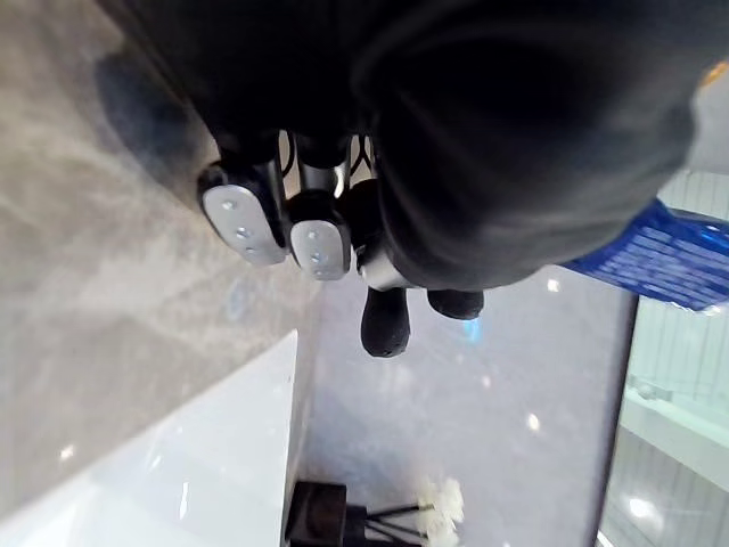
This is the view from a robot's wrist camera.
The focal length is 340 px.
1. Of the grey counter seen at (103, 229) and the spot at pixel (172, 344), is the latter farther from the camera?
(1) Yes
(2) No
(1)
